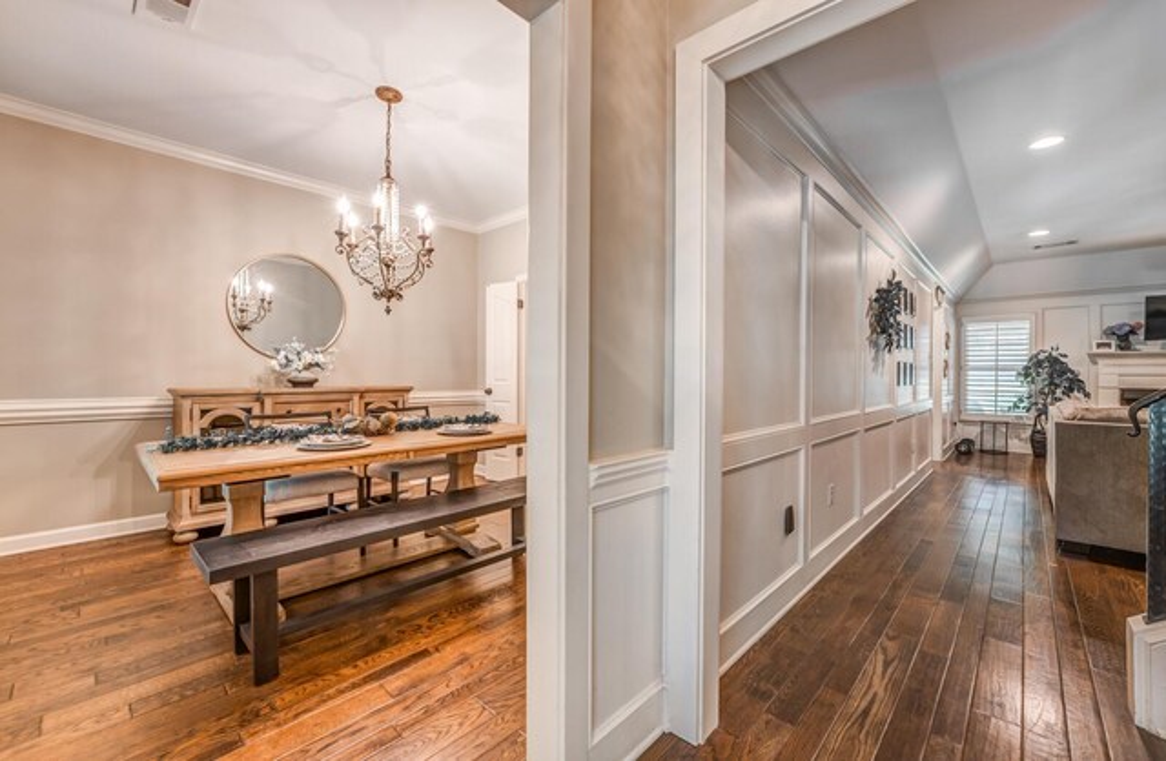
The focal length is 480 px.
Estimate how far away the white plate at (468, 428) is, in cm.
303.1
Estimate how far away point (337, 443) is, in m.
2.447
